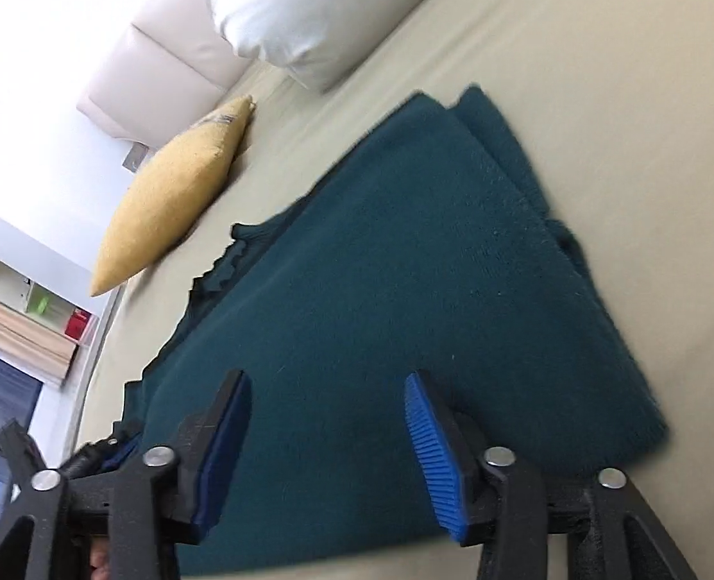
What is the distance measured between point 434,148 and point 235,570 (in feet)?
0.868

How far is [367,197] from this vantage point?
0.240 metres

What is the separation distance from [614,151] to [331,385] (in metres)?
0.171

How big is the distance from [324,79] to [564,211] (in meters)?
0.367

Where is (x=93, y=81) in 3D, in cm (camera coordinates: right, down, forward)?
(-133.1, -107.4, 150.0)

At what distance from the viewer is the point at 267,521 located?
0.177 m

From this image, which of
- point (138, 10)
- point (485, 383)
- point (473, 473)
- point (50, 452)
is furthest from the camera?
point (50, 452)

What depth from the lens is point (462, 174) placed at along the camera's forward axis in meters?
0.187

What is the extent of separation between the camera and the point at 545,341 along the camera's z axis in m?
0.129

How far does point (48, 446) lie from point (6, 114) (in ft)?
7.033

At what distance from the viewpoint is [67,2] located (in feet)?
3.881

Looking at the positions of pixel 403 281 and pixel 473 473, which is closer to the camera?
pixel 473 473

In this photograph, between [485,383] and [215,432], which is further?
[485,383]

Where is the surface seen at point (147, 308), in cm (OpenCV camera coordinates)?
(-35.2, 3.3, 60.5)

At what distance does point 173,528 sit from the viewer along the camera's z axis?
2.39 inches

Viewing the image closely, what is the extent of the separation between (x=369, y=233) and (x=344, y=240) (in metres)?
0.022

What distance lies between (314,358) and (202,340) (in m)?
0.157

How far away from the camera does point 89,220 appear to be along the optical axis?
1979 mm

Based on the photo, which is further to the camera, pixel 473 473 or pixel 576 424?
pixel 576 424

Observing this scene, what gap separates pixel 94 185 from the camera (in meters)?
1.911

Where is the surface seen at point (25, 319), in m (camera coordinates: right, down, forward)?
(-2.296, 0.227, 2.057)

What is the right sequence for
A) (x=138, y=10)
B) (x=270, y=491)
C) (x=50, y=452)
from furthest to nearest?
(x=50, y=452) → (x=138, y=10) → (x=270, y=491)

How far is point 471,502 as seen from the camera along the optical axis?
71mm
